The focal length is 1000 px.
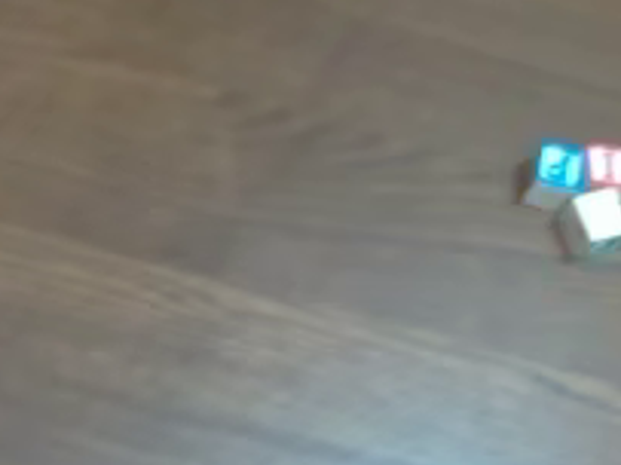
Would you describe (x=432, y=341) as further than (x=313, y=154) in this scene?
No

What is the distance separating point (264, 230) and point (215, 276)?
0.039 m

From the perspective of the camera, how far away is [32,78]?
601 millimetres

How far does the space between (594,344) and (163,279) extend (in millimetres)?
249

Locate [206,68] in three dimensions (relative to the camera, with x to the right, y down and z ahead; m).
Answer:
(-0.063, -0.102, 0.621)

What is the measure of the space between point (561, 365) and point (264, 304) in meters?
0.172

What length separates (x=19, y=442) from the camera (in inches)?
20.26

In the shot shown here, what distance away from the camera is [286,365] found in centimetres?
54.8

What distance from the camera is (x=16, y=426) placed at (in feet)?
1.696

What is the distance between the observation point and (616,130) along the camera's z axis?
647 millimetres

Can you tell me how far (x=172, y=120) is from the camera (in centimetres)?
60.2

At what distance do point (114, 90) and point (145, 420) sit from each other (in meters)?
0.198

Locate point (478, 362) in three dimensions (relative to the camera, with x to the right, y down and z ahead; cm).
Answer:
(9.6, 7.3, 56.4)

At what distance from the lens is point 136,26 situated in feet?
2.061

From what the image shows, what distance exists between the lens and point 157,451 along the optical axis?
520 mm

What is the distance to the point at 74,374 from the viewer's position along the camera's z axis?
0.532m

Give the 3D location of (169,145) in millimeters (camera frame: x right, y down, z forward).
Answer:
(-80, -52, 595)

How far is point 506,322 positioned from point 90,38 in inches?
11.93

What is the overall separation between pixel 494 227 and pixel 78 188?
24.2 cm
